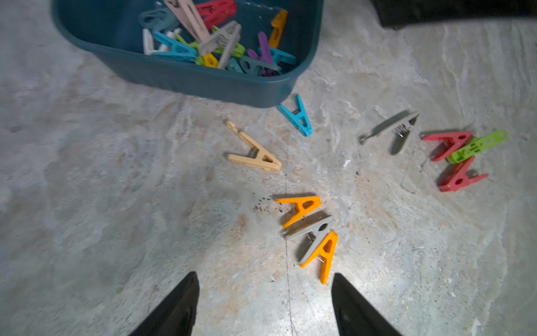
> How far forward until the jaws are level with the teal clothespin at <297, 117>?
158 millimetres
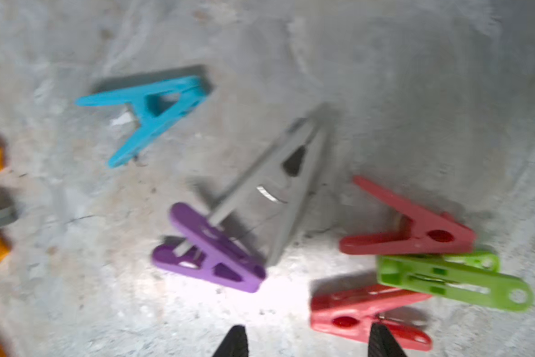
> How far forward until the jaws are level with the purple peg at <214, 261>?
35 millimetres
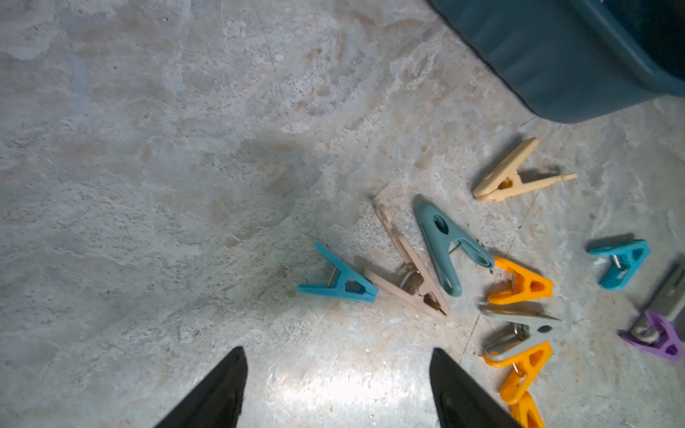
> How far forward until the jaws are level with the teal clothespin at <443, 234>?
66 millimetres
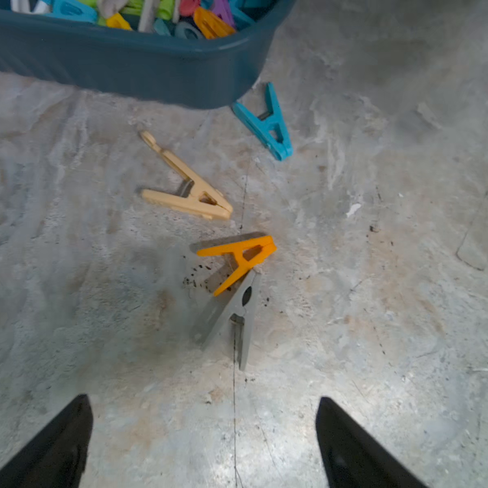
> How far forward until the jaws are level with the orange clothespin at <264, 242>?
91 millimetres
